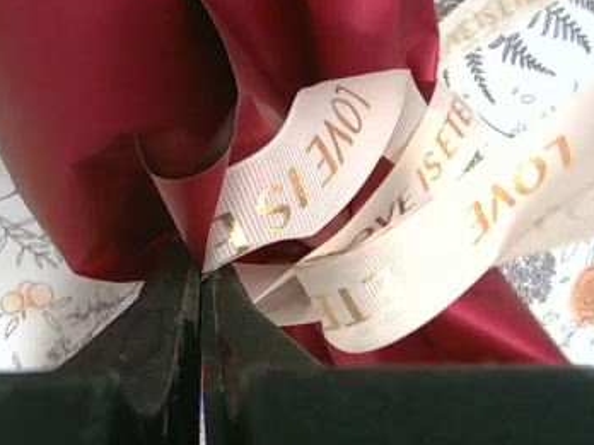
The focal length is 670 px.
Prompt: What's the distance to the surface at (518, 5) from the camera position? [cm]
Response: 34.4 centimetres from the camera.

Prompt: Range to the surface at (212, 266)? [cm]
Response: I'd say 12.7 centimetres.

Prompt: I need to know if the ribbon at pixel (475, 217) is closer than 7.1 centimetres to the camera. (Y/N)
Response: N

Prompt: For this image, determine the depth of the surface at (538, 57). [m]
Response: Somewhere near 0.355 metres.

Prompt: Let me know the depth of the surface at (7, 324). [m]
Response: 0.236 metres from the camera.

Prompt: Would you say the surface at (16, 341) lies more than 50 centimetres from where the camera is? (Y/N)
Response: N

